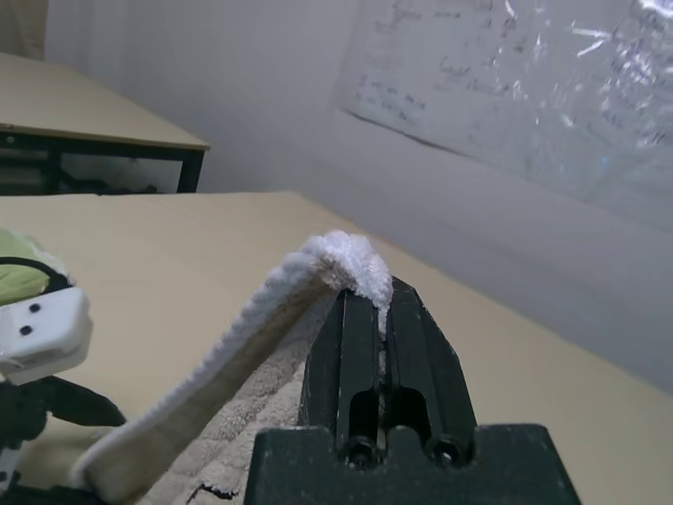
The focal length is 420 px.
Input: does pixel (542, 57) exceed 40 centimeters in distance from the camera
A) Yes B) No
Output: A)
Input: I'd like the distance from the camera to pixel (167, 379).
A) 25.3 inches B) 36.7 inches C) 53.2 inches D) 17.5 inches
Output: D)
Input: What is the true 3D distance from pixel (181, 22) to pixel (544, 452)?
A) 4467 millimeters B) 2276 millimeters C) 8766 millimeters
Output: B)
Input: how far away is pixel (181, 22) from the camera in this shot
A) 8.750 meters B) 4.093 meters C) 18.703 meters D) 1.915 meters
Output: D)
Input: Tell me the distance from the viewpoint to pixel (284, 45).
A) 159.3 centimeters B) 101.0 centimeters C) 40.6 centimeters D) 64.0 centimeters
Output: A)
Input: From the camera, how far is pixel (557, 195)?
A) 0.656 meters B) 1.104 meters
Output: B)
